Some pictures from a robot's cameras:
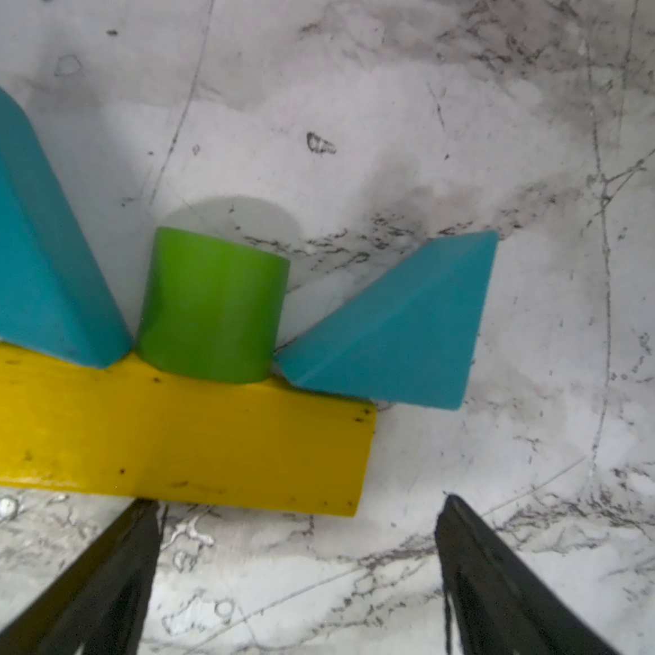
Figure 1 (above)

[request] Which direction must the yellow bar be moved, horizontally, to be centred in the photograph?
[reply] right
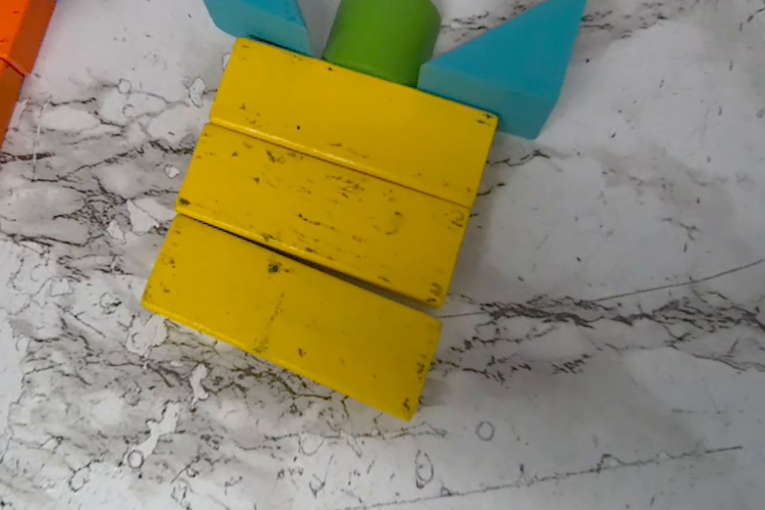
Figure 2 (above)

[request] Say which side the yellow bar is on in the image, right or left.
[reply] left
